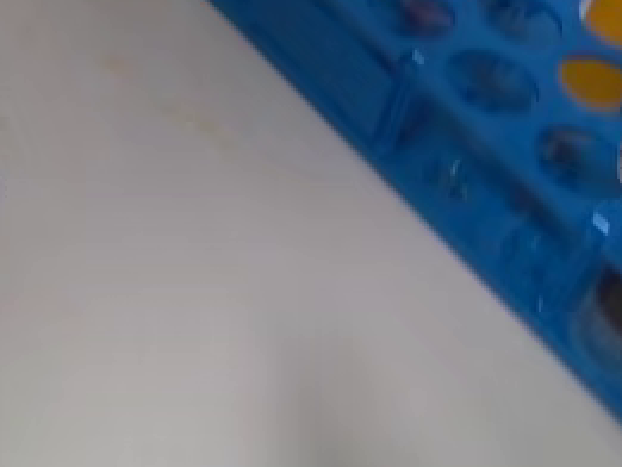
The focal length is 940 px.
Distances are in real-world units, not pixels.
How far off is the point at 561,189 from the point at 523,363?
5.2cm

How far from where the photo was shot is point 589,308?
255 millimetres

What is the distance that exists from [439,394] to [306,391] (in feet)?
0.117

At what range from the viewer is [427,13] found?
29.3 cm

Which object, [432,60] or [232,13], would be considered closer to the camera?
[432,60]

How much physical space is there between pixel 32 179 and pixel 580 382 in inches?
6.40

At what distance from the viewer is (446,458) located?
24.3 centimetres

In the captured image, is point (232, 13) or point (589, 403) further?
point (232, 13)

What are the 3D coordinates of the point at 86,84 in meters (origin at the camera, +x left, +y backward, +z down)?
(0.073, -0.299, -0.048)

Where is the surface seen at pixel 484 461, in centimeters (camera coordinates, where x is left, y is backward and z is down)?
(-4.2, -24.5, 5.5)

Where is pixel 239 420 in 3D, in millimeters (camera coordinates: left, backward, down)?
(18, -237, 45)

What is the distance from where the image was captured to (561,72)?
280 millimetres

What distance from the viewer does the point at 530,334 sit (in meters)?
0.274

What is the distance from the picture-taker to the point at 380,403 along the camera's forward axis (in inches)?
9.80

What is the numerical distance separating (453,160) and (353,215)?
3.6 centimetres

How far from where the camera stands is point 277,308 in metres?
0.261

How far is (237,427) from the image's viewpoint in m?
0.235

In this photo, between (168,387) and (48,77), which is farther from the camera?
(48,77)

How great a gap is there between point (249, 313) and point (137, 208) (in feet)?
0.152

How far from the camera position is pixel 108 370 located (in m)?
0.237
